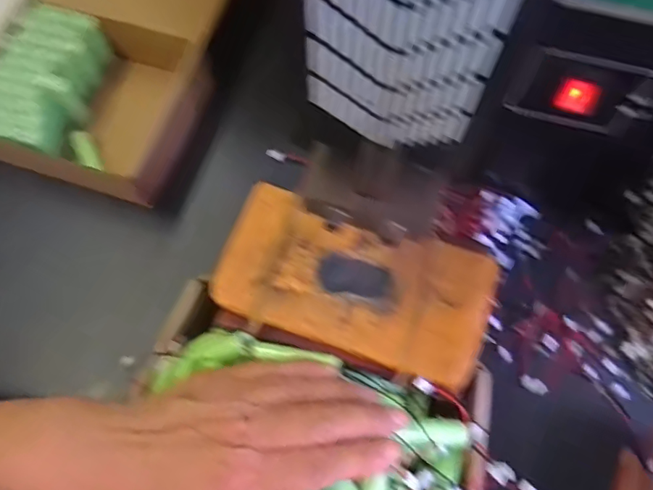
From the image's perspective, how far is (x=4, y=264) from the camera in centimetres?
41.3

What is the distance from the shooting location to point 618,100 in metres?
0.298

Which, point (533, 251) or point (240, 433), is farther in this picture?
point (533, 251)

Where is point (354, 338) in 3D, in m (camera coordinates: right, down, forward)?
(0.015, 0.052, 0.289)

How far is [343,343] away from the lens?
0.288 meters

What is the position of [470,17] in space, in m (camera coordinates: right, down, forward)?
(0.036, -0.056, 0.130)

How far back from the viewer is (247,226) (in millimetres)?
313

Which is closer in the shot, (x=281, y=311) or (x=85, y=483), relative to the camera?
(x=85, y=483)

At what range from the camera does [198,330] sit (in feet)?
1.075

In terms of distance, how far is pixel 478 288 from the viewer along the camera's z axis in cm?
29.6

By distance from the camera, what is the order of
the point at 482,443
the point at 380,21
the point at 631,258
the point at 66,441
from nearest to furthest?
the point at 380,21, the point at 66,441, the point at 482,443, the point at 631,258

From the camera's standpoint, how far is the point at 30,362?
40.7cm

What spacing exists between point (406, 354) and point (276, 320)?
0.246ft

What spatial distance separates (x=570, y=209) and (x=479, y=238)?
84 millimetres

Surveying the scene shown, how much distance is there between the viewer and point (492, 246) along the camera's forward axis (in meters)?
0.404

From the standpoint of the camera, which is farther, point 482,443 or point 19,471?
point 482,443

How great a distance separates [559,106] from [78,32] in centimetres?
38.0

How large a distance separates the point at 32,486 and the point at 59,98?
30.2 cm

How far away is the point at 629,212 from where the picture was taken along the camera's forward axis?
40.1 cm

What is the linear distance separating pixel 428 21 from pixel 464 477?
25.3 centimetres

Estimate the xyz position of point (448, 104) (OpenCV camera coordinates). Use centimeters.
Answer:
(3.8, -4.3, 16.1)

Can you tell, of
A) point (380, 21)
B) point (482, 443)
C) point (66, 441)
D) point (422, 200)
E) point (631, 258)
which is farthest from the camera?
point (631, 258)

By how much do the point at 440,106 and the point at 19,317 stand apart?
1.278 ft
